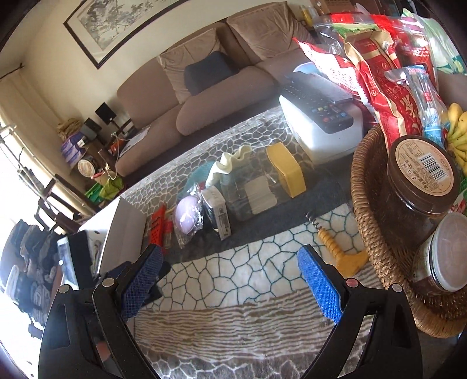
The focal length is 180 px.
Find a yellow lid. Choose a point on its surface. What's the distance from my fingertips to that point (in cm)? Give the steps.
Where the fingertips would meet: pixel (231, 242), depth: about 12.9 cm
Yellow lid: pixel (286, 169), depth: about 24.9 cm
Forward = object depth - fingertip depth = 24.9 - 12.9 = 12.0 cm
Right of the fingertips: about 8.1 cm
Down from the fingertips: about -7.1 cm
Straight-line distance = sqrt(forward^2 + right^2 + down^2) = sqrt(12.0^2 + 8.1^2 + (-7.1)^2) = 16.1 cm
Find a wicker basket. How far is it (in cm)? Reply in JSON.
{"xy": [371, 233], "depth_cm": 12.4}
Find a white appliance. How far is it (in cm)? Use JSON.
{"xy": [318, 134], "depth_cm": 23.9}
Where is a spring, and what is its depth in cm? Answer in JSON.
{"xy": [336, 248], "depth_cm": 19.0}
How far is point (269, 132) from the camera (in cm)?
42.8
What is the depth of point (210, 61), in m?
1.030
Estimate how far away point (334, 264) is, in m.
0.187
